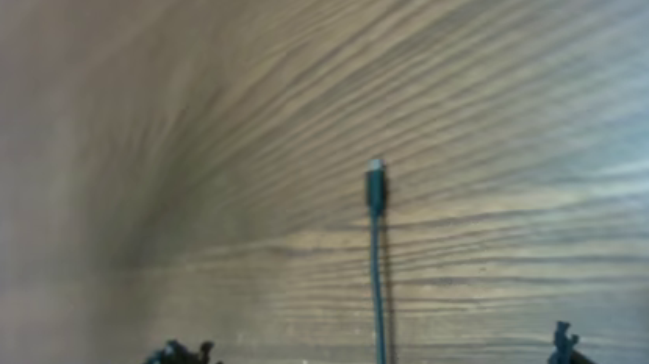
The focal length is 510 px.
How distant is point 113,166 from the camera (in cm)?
51.9

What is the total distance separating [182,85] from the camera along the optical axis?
17.13 inches

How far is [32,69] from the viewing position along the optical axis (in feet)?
2.206

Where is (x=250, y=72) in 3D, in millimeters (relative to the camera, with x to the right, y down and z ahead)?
(-51, -78, 373)

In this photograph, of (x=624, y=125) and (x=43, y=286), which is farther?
(x=43, y=286)

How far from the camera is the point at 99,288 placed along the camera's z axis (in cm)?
54.2

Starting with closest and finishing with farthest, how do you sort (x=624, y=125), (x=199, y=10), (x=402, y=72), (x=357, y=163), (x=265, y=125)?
(x=624, y=125)
(x=402, y=72)
(x=357, y=163)
(x=265, y=125)
(x=199, y=10)

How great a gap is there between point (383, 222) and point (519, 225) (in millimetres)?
81

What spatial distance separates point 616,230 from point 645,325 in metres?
0.041

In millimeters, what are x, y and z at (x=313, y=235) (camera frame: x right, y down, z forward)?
(-6, 34, 328)

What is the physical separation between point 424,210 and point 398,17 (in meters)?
0.109

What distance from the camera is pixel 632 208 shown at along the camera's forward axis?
0.650ft

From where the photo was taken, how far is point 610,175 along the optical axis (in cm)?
20.4

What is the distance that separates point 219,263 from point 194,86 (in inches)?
5.62

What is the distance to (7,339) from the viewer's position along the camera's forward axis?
2.432ft

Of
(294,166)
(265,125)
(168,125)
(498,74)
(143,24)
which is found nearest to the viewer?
(498,74)

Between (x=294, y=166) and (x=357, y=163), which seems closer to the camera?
(x=357, y=163)

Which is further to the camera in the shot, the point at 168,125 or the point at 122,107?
the point at 122,107

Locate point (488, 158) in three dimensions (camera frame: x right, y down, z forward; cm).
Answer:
(8.1, -1.2, 24.4)

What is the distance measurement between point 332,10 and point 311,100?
5.7 centimetres

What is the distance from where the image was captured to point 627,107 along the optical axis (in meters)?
0.199

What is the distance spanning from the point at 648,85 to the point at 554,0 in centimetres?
5.8

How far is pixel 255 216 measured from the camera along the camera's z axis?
368 millimetres
